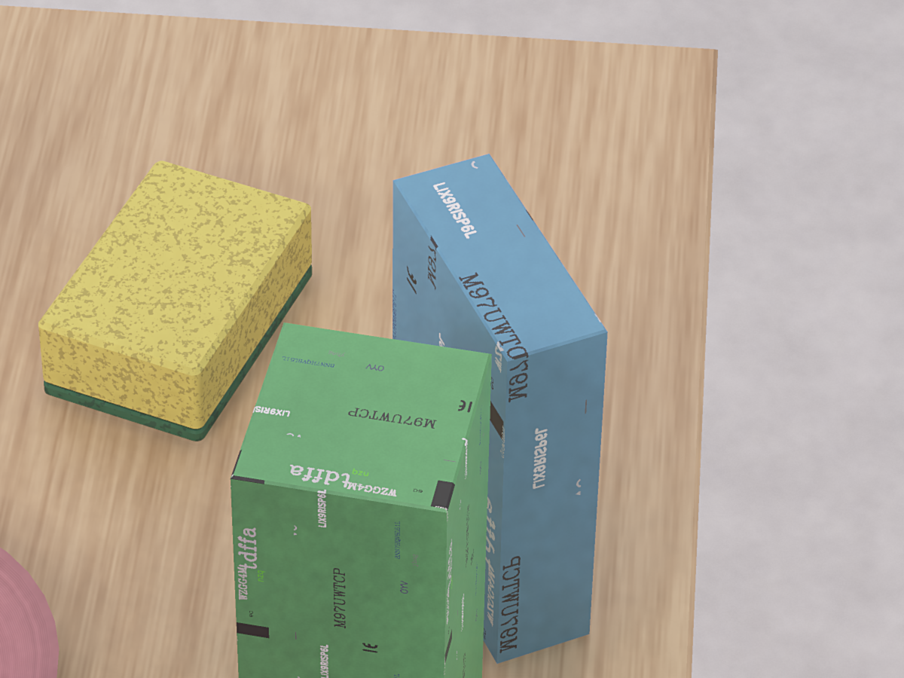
Not the pixel distance, the real one: how far is pixel (x=831, y=29) from the sponge seen at (x=176, y=300) in m?
Taking depth into account, pixel (x=831, y=29) and the sponge seen at (x=176, y=300) are 1.48 m apart.

Checking: how far is the box seen at (x=538, y=388) from pixel (x=106, y=403) in m?
The actual distance between the box seen at (x=538, y=388) and pixel (x=106, y=403) is close to 0.24 m.

How far is the sponge seen at (x=176, y=300) from where the picture was taken in m?
By my estimate, the sponge seen at (x=176, y=300) is 1.41 m from the camera.

Let me know whether pixel (x=483, y=158) is farther from the camera than 0.89 m. Write 1 for yes and 0 for no.
1

